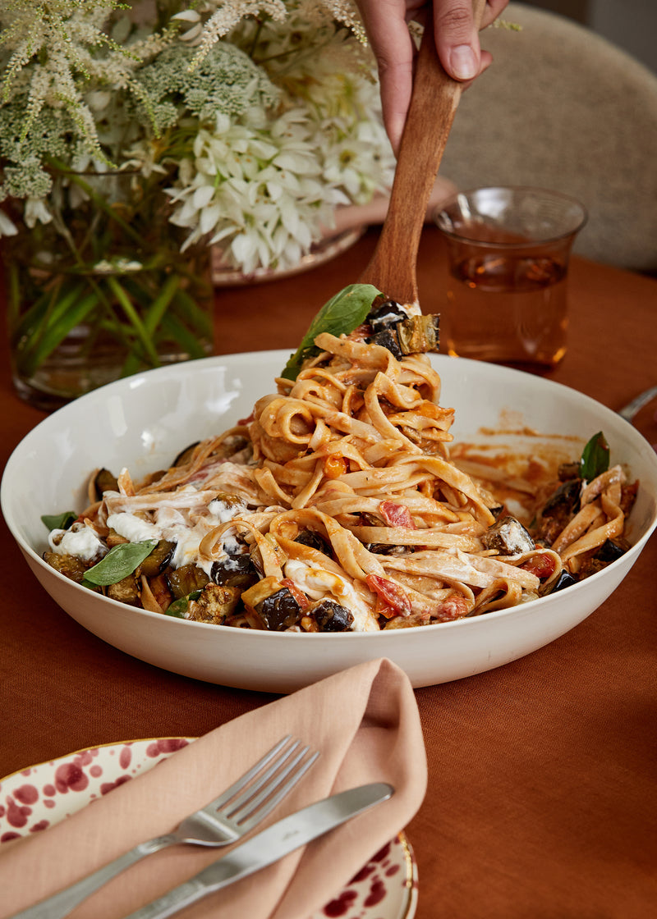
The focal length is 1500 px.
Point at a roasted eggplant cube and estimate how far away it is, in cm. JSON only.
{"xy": [273, 604], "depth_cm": 60.8}
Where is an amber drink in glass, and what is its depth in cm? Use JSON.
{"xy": [508, 274], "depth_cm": 86.3}
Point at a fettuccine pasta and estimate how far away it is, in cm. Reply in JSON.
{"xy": [336, 514], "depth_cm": 67.7}
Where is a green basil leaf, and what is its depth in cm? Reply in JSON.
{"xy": [333, 322], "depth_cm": 71.3}
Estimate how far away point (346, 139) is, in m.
0.86
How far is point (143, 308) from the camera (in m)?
0.85
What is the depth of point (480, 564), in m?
0.66
